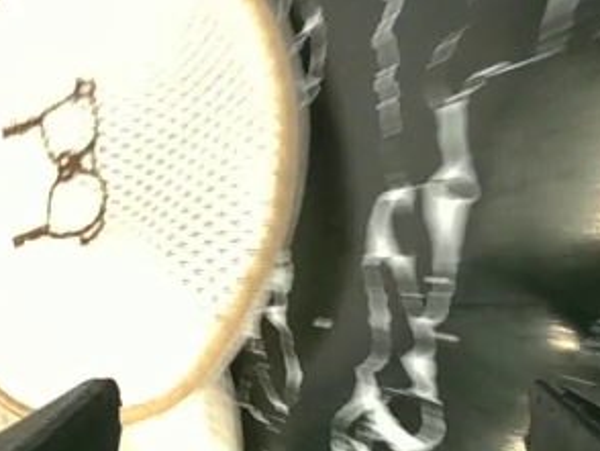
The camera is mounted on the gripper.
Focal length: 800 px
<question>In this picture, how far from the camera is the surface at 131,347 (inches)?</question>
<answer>9.2 in.</answer>
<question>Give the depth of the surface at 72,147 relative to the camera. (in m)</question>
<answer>0.257 m.</answer>
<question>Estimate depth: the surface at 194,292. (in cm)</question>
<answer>22.4 cm.</answer>
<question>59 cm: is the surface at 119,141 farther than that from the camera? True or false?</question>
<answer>False.</answer>
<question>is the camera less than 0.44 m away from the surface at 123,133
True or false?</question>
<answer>True.</answer>
